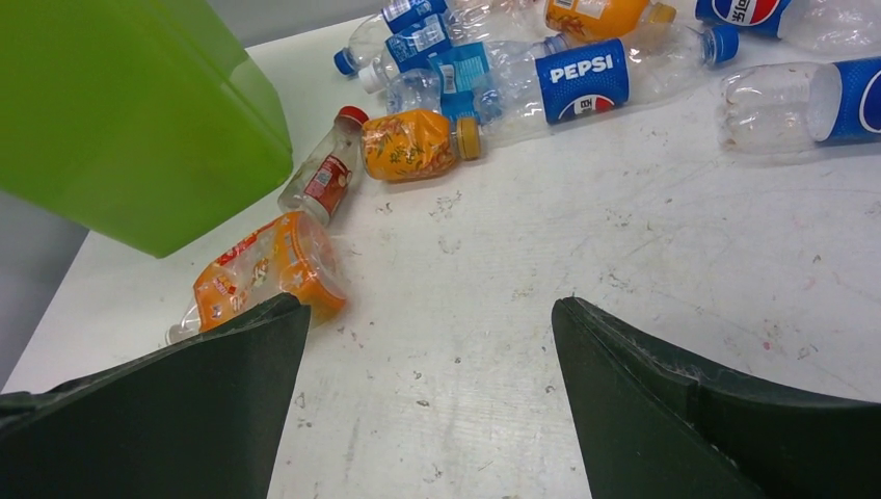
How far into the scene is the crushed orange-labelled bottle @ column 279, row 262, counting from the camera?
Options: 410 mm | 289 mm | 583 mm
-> 410 mm
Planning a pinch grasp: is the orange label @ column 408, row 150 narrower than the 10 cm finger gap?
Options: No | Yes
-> Yes
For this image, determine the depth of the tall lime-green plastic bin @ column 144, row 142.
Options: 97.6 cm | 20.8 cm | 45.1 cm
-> 45.1 cm
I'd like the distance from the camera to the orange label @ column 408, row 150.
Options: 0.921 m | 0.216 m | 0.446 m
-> 0.446 m
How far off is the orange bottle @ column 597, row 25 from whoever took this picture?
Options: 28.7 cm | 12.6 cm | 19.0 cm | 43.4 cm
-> 43.4 cm
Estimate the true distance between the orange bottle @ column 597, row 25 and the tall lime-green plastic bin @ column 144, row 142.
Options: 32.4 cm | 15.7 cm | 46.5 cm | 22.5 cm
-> 46.5 cm
